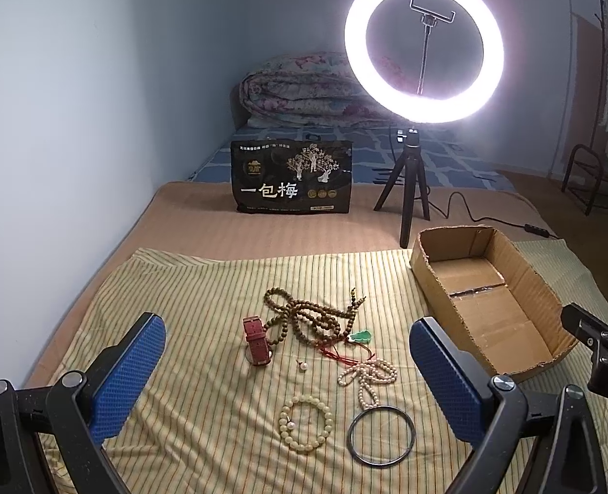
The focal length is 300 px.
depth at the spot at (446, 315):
33 centimeters
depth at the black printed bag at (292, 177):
57 centimeters
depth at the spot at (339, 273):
45 centimeters
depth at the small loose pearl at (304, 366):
32 centimeters
